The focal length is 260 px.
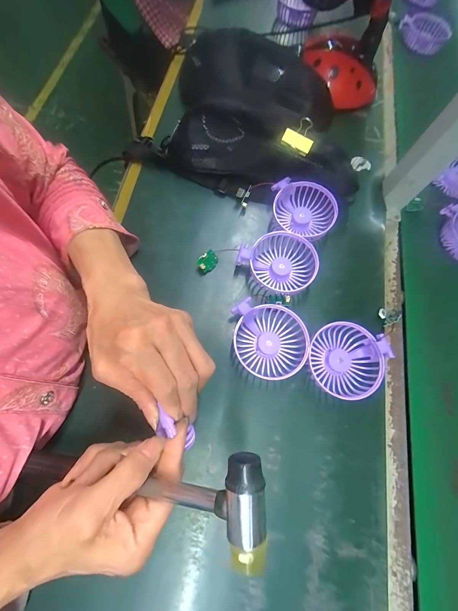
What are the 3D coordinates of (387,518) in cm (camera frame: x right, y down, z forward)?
(17.2, 23.1, 28.6)

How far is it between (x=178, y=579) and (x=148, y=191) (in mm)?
483

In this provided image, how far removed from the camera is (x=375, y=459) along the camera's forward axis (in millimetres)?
307

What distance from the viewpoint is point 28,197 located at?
0.269 metres

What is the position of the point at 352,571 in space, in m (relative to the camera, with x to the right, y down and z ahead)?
(0.127, 0.274, 0.271)

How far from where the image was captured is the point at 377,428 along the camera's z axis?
32.0 cm

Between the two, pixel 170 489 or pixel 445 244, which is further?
pixel 445 244

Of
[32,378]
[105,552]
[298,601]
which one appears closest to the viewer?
[105,552]

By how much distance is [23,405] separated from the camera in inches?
9.04

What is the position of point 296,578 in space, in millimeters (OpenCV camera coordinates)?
(69, 276, 267)

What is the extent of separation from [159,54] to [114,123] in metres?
1.268

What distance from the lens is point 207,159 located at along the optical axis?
15.62 inches

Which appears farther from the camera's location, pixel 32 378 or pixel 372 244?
pixel 372 244

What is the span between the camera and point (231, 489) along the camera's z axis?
0.159m

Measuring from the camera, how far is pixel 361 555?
275 millimetres

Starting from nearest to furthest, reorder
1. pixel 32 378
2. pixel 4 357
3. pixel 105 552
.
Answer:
1. pixel 105 552
2. pixel 4 357
3. pixel 32 378

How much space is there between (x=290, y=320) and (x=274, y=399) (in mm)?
99

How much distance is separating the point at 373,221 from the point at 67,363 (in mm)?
459

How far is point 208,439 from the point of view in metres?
0.304

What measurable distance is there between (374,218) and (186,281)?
308 mm

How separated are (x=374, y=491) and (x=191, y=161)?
19.45 inches

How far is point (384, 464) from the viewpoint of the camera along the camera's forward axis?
1.002 ft

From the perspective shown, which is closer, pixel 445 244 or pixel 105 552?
pixel 105 552
